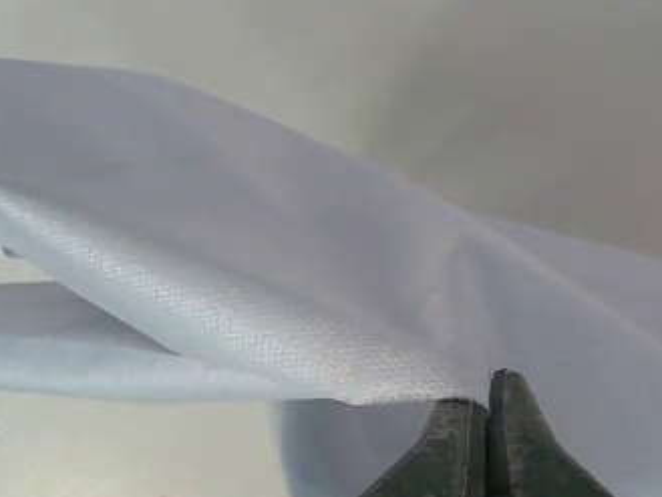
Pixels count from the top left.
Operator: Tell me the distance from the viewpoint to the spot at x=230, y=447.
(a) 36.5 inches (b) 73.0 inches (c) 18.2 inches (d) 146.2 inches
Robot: (c) 18.2 inches
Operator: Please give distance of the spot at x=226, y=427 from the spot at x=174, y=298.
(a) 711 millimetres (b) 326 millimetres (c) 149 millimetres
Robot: (b) 326 millimetres
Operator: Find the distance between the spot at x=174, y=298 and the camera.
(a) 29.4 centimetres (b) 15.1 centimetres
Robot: (b) 15.1 centimetres
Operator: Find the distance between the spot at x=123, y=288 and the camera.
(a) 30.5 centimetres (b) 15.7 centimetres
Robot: (b) 15.7 centimetres
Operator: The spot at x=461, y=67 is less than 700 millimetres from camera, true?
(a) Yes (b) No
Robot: (a) Yes
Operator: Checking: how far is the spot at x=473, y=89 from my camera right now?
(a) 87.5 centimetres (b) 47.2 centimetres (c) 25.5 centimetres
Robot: (b) 47.2 centimetres
